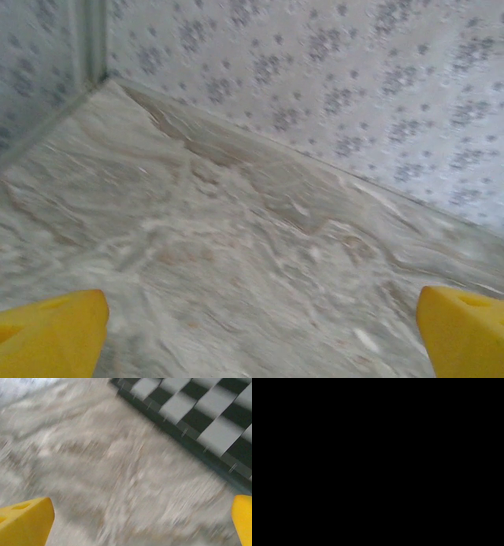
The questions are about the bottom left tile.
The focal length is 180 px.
Q1. Estimate the distance between the camera and the board at x=215, y=409.
A1. 26.4 cm.

Q2. In the left-right direction, how far is the board at x=215, y=409 from the fingers?
A2. Right by 10.8 cm.

